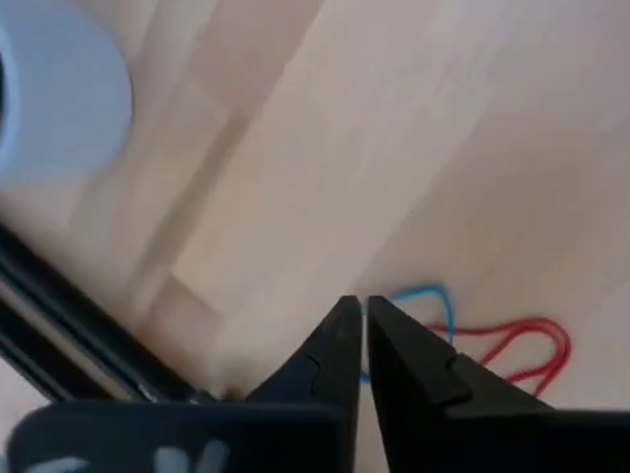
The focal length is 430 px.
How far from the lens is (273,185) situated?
23.0 centimetres

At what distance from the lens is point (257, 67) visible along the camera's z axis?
8.68 inches

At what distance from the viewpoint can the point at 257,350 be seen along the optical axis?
0.254 m

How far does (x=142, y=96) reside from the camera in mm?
243

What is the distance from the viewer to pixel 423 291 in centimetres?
21.8

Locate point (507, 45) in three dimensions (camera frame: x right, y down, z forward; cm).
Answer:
(8.4, -8.4, 18.7)

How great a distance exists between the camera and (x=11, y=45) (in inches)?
6.90

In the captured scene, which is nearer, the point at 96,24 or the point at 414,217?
the point at 414,217

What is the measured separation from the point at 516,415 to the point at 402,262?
18.2cm

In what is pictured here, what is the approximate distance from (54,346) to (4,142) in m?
0.165

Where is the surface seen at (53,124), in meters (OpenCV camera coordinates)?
(-0.126, -0.054, 0.202)

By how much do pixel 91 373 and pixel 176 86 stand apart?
0.658 ft

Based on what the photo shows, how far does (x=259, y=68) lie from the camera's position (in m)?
0.220

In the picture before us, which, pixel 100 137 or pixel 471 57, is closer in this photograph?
pixel 471 57

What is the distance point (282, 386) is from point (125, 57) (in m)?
0.242

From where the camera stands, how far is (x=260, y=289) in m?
0.245

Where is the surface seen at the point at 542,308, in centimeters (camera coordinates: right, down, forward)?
(10.9, 3.4, 20.3)

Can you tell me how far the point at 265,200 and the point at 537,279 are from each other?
0.142m

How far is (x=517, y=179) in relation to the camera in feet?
0.642

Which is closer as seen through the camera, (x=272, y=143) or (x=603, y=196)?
(x=603, y=196)

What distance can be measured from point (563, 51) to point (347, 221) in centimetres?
12.1
